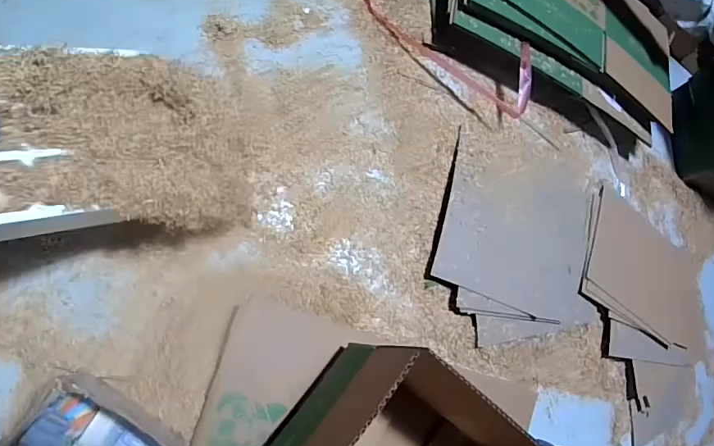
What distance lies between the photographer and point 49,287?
0.516 metres

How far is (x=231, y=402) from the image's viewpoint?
1.713 feet

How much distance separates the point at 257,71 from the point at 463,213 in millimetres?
339

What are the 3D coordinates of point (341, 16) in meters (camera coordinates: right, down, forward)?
(-0.010, -0.311, 0.722)

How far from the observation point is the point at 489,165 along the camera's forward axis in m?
0.715

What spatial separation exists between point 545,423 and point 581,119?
511 mm

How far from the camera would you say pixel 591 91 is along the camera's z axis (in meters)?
0.759

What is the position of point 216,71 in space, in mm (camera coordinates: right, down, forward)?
(-181, -205, 636)

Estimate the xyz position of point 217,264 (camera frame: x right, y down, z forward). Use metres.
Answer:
(-0.166, 0.049, 0.582)

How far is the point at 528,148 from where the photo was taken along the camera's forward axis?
2.517 feet

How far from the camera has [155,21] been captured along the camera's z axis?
625 millimetres

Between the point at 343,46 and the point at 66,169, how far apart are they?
453mm

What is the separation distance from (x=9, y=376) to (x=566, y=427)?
789mm

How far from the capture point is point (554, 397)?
689 mm

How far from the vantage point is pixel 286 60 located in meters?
0.681

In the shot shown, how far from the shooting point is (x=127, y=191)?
437 millimetres

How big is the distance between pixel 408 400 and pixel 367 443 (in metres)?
0.068

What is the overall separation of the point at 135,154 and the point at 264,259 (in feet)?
0.696
